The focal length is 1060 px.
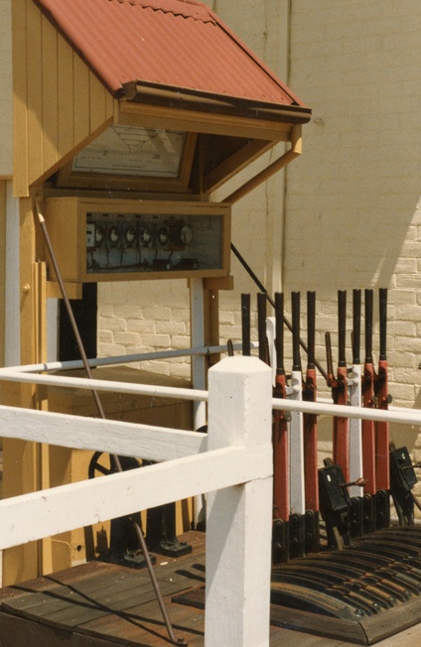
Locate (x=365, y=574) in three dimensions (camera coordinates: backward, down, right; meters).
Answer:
(-4.01, 0.94, 0.58)

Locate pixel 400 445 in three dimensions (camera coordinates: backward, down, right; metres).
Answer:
(-6.67, 0.76, 1.19)

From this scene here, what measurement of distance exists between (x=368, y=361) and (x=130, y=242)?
3.98ft

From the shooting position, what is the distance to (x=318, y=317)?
6933 mm

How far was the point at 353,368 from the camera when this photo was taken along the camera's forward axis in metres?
4.78

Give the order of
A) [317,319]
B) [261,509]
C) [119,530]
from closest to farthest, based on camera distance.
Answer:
[261,509], [119,530], [317,319]

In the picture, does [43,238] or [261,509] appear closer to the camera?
[261,509]

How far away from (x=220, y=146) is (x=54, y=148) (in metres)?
1.25

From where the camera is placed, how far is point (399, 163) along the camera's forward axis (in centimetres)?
659

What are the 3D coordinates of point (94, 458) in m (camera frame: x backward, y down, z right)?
(-4.65, 0.59, -0.51)

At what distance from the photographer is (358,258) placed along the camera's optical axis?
22.2ft

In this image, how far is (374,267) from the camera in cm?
669

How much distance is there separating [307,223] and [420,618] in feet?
12.1

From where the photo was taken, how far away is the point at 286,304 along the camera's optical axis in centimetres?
712

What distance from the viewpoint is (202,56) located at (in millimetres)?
4888

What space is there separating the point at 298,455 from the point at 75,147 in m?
1.60

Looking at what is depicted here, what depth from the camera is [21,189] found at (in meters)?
4.53

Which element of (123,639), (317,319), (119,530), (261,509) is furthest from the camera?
(317,319)

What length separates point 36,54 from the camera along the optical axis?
4.49m

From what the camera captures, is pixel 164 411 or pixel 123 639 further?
pixel 164 411

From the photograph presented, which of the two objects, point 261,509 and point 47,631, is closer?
point 261,509

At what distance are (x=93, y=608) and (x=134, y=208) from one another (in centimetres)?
174

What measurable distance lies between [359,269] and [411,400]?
0.88 meters
